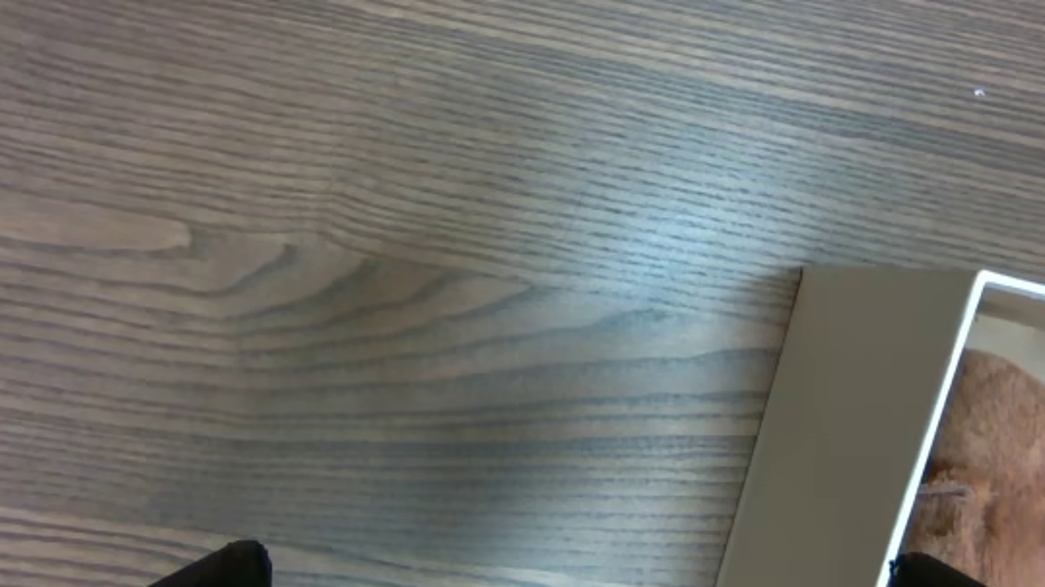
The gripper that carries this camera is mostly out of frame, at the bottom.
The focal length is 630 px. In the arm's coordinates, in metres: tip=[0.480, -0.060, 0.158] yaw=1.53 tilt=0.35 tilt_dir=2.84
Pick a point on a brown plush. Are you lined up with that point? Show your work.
Brown plush: pixel (1018, 517)
Going straight down, the gripper lands at: (542, 385)
Gap right in the image ≈ 0.125 m
Gap up in the image ≈ -0.019 m
Image right, in the arm's axes = (cos(yaw), sin(yaw)) = (cos(1.53), sin(1.53)) = (0.041, 0.999)
Image up, in the arm's axes = (-sin(yaw), cos(yaw)) = (-0.999, 0.041)
Move = gap right × image right + gap up × image up = 0.125 × (0.041, 0.999) + (-0.019) × (-0.999, 0.041) = (0.024, 0.124) m
Goal = tip + move = (0.480, -0.060) + (0.024, 0.124) = (0.504, 0.064) m
Length of the move = √(0.024² + 0.124²) = 0.126 m
Lined up (within 0.02 m)? 0.126 ≥ 0.02, so no
